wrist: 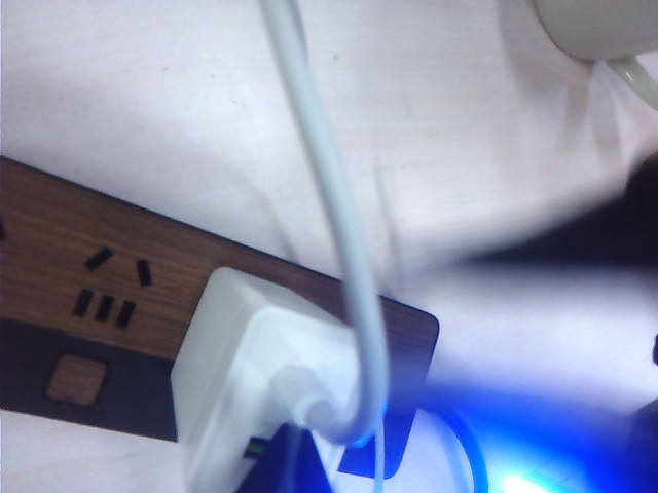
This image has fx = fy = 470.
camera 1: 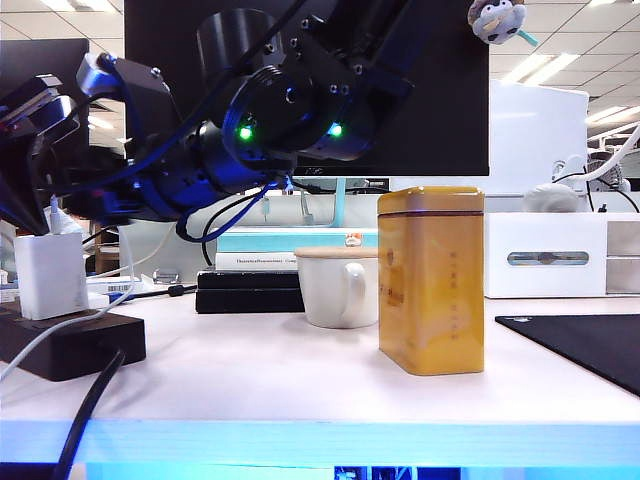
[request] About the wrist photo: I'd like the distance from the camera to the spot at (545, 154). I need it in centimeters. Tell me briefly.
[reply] 23.5 centimetres from the camera.
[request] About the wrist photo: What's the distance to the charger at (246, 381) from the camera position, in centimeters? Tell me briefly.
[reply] I'd estimate 9.4 centimetres.
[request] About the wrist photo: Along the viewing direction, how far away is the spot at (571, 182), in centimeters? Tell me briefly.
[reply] It's 24.3 centimetres away.
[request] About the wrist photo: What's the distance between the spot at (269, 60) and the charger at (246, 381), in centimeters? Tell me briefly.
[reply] Just about 13.3 centimetres.
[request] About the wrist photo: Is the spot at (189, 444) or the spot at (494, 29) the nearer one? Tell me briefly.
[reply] Closer: the spot at (189, 444)
